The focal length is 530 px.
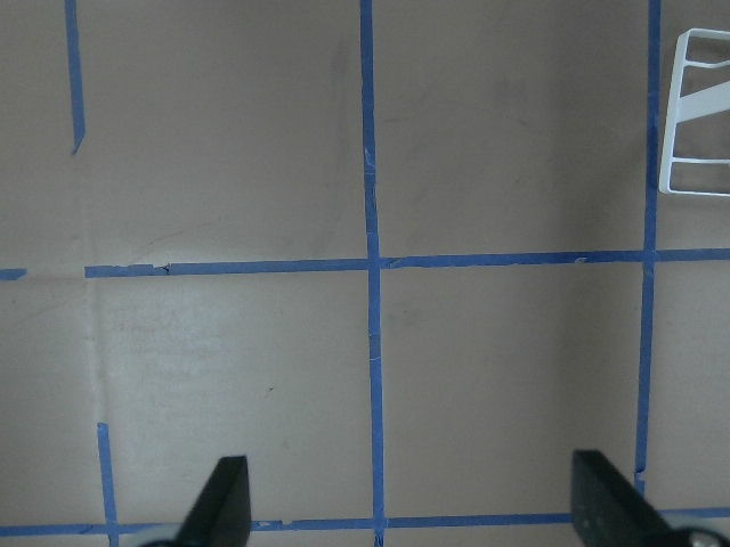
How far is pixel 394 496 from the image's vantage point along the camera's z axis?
483 millimetres

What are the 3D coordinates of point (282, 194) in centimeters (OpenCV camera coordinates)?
(-7.3, -6.8, 45.3)

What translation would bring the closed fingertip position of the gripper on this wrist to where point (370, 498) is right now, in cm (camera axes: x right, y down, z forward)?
(-0.9, 14.8, 32.4)

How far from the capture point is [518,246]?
45.7 centimetres

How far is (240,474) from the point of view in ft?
0.444

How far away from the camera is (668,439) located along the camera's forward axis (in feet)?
1.563

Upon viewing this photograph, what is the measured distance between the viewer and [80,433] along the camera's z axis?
0.478 metres

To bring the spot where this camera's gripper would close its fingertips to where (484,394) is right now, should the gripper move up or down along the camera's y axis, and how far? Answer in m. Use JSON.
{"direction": "down", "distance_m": 0.050}

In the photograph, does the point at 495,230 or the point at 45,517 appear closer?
the point at 495,230

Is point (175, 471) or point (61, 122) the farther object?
point (175, 471)

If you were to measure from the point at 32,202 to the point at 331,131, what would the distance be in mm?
264

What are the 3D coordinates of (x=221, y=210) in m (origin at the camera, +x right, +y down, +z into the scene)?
(-0.125, -0.054, 0.454)

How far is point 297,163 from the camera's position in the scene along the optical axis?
0.450m

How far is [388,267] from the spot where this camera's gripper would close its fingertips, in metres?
0.306

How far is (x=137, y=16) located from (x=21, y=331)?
0.289m

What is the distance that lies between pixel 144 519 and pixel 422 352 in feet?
0.980

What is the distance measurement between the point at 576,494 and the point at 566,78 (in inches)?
15.29

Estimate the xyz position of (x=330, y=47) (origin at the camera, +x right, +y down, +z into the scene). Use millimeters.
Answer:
(-31, -187, 439)

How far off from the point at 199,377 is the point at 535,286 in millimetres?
307

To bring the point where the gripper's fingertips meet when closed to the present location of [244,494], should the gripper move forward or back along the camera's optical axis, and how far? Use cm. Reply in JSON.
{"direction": "back", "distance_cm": 1.9}

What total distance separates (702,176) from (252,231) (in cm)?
38.5

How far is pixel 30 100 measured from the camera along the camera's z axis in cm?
44.4

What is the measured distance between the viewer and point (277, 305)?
1.522 ft

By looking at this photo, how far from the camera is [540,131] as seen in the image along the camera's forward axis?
0.446 meters
